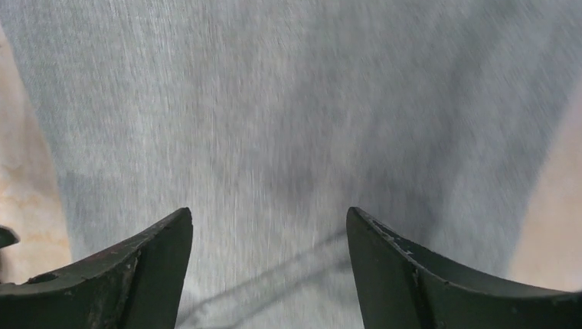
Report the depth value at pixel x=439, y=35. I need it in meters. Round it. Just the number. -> 0.13
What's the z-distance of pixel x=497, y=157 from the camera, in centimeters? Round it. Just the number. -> 14
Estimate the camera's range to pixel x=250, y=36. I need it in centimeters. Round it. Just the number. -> 16
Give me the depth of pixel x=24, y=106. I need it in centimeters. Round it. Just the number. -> 22
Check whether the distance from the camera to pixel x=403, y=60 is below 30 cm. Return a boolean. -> True
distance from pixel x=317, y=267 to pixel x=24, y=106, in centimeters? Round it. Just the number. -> 22
